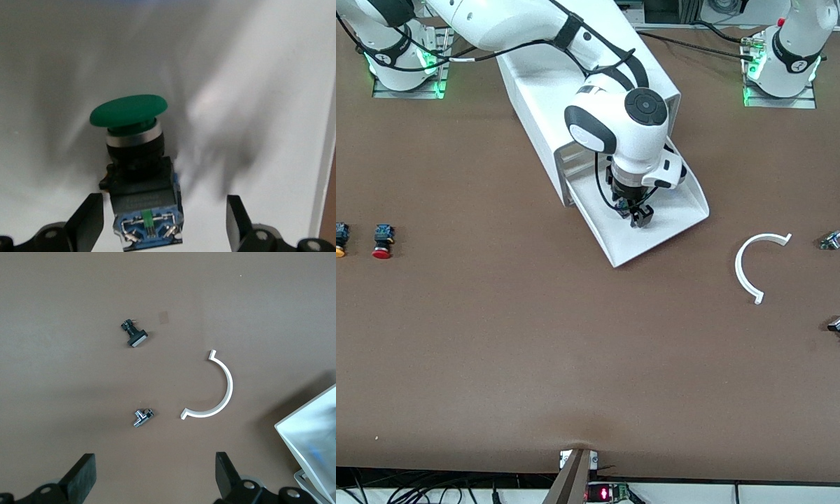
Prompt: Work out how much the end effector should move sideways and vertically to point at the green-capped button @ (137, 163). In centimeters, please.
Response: 1.2 cm left, 3.7 cm up

